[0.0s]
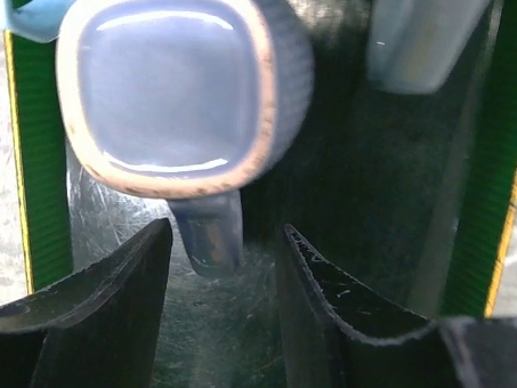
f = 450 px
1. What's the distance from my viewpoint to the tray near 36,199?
About 17 cm
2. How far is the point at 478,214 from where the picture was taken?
About 17 cm
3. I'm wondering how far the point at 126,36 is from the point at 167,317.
About 14 cm
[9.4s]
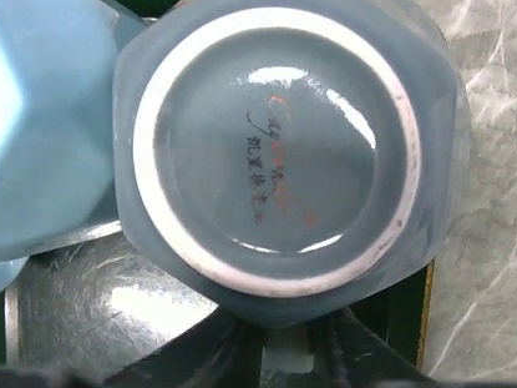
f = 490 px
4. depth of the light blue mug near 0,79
About 9 cm
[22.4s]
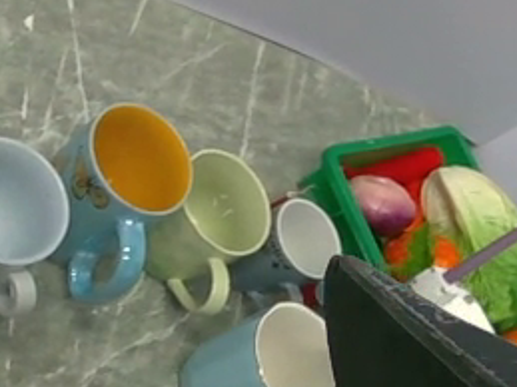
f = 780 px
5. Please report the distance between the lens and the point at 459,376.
About 9 cm
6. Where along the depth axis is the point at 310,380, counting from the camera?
About 57 cm
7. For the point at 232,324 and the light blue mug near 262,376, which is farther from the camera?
The point at 232,324
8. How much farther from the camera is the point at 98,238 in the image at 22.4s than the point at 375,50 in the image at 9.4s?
45 cm
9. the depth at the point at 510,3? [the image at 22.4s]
About 84 cm
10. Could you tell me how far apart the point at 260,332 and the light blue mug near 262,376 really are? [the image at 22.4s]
About 3 cm
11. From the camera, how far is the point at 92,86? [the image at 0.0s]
About 9 cm
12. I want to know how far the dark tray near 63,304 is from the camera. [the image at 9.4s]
About 21 cm
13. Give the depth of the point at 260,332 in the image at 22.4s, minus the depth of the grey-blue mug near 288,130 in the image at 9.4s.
46 cm
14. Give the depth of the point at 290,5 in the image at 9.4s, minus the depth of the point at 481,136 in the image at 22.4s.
-99 cm
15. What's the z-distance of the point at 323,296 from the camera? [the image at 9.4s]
About 9 cm
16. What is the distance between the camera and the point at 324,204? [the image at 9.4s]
About 8 cm
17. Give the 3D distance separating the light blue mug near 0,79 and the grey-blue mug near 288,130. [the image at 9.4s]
About 5 cm
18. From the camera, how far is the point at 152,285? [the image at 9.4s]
About 21 cm
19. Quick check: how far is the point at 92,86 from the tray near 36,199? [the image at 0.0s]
About 9 cm
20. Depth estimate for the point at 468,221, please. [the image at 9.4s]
About 19 cm
